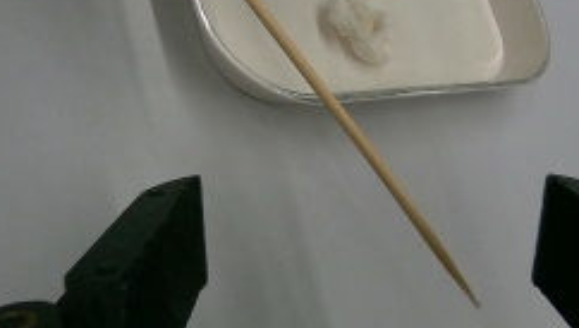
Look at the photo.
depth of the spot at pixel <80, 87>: 0.13 meters
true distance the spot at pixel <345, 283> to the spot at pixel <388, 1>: 0.11 meters
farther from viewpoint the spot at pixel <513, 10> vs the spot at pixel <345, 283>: the spot at pixel <513, 10>
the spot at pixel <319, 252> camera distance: 0.15 meters
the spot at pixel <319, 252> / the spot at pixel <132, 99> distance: 0.07 meters
